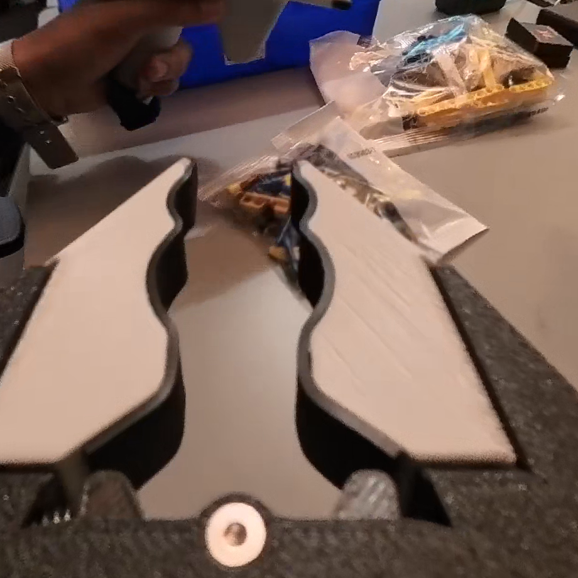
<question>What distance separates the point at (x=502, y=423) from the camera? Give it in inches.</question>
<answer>Looks like 2.9 in.</answer>
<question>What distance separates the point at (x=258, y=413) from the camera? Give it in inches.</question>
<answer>Looks like 9.3 in.</answer>
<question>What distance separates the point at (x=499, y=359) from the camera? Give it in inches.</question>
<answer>Looks like 3.2 in.</answer>
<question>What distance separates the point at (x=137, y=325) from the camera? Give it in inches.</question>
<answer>Looks like 3.2 in.</answer>
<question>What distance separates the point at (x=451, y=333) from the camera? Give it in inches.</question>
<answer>Looks like 3.4 in.</answer>
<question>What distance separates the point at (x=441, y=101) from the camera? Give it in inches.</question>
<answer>Looks like 15.1 in.</answer>
